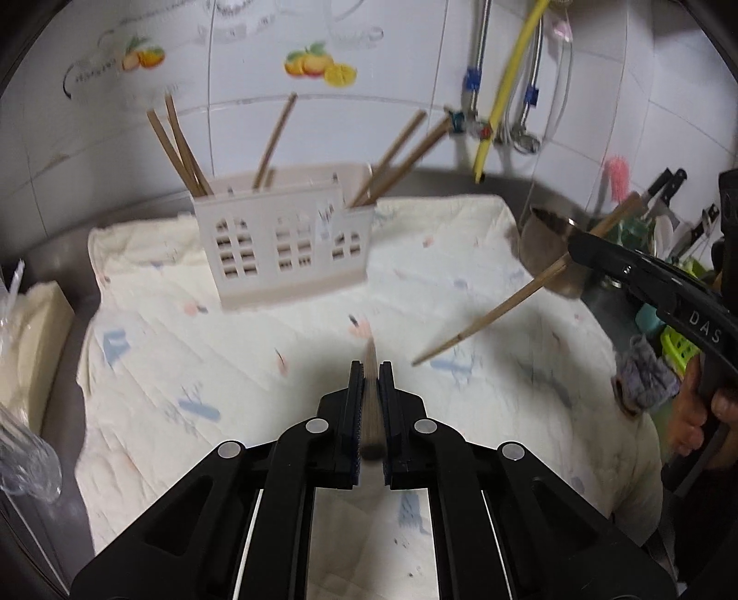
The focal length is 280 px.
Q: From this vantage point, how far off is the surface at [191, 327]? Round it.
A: Maybe 28 centimetres.
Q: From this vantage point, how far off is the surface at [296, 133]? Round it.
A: Maybe 33 centimetres.
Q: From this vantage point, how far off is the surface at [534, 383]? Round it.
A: Maybe 27 centimetres.
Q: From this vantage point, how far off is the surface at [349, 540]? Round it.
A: Maybe 15 centimetres.
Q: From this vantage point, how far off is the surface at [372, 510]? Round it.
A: Maybe 17 centimetres.
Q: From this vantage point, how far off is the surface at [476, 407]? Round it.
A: Maybe 25 centimetres.
